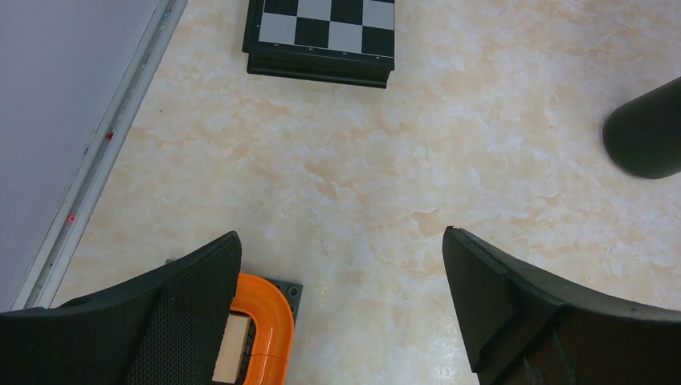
At what distance from the camera does point (653,296) appear, in cm? A rough figure will do. 38
Report the depth value at point (630,173). Use cm. A rough figure will do. 41
What is the depth value of point (170,146), in cm? A rough figure will do. 35
Is point (331,310) less than 60 centimeters out from the lens? (Y/N) Y
How far is point (581,366) from me, looking through this camera, in cm? A rough figure will do. 6
